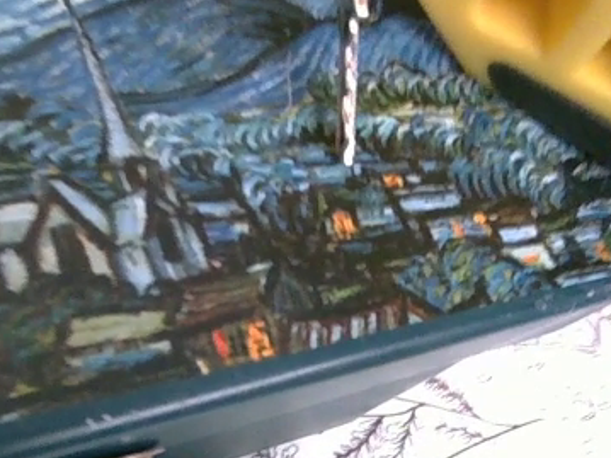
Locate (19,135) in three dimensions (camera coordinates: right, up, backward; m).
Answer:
(-0.027, 0.009, -0.061)

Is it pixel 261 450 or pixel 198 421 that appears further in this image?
pixel 261 450

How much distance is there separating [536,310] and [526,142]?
0.080 feet

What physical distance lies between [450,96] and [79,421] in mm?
60

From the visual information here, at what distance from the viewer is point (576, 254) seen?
0.272 feet

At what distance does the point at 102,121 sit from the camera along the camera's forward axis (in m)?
0.065

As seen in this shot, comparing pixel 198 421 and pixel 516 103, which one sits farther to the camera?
pixel 516 103

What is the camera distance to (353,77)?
79 mm

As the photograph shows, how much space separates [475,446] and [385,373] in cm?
9.9

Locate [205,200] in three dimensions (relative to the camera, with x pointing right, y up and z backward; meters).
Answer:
(-0.010, 0.003, -0.065)

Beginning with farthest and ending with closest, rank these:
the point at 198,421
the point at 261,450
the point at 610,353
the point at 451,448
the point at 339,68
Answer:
the point at 610,353 > the point at 451,448 > the point at 261,450 > the point at 339,68 > the point at 198,421

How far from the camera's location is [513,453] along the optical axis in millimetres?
159

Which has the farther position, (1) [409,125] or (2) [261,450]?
(2) [261,450]

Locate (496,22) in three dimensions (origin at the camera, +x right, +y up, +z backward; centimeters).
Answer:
(2.2, 2.4, -8.4)

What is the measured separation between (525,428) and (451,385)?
0.022m

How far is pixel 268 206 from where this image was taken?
0.221 feet

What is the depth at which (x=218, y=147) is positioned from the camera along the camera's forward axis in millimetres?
69

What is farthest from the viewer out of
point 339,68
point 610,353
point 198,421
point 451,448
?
point 610,353

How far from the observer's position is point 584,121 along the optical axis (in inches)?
3.46

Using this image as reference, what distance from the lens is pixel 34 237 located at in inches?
2.22

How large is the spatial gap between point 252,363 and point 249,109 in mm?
28

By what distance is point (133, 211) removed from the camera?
6.2 cm

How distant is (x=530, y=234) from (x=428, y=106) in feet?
0.065
